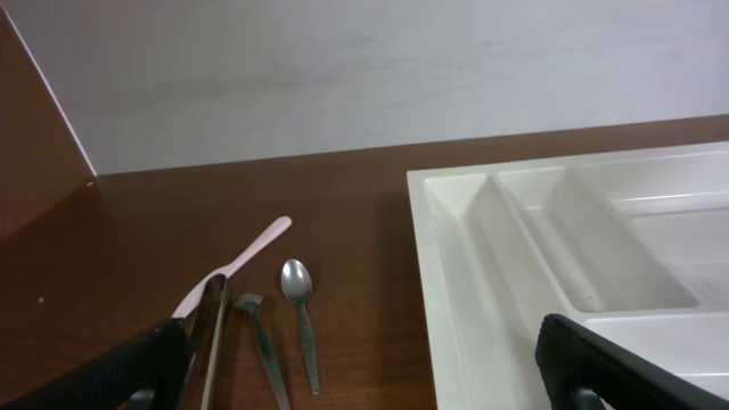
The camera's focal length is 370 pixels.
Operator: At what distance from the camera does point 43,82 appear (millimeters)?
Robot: The camera is 588 millimeters from point 43,82.
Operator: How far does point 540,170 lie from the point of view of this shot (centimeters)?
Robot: Estimated at 39.6 centimeters.
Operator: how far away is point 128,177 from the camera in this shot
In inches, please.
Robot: 25.6 inches or so.
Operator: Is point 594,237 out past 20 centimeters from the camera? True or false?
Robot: True.
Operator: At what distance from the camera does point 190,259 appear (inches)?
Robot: 16.4 inches or so.
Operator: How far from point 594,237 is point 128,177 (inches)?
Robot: I get 27.9 inches.
